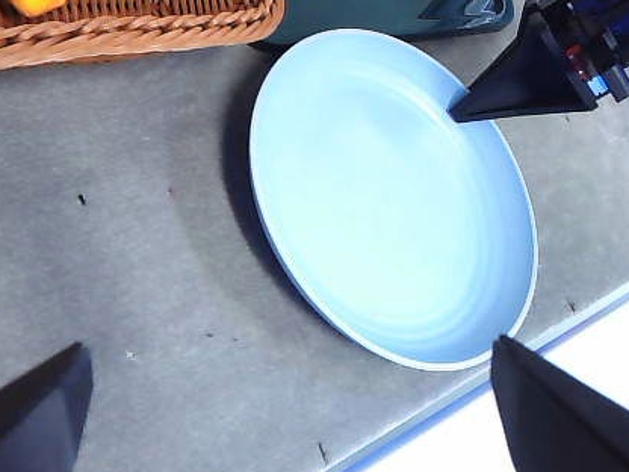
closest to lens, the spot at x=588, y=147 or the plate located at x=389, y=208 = The plate located at x=389, y=208
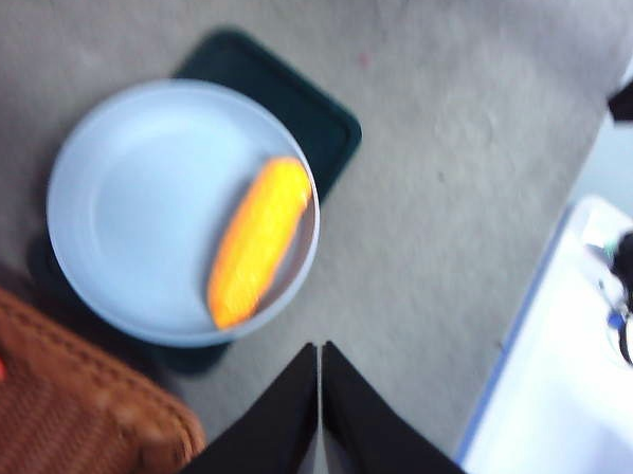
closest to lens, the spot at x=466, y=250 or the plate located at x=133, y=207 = The plate located at x=133, y=207
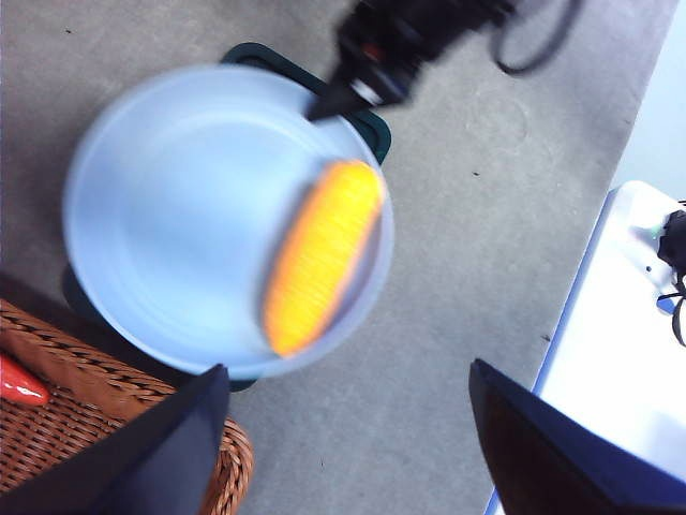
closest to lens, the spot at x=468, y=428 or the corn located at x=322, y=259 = The corn located at x=322, y=259
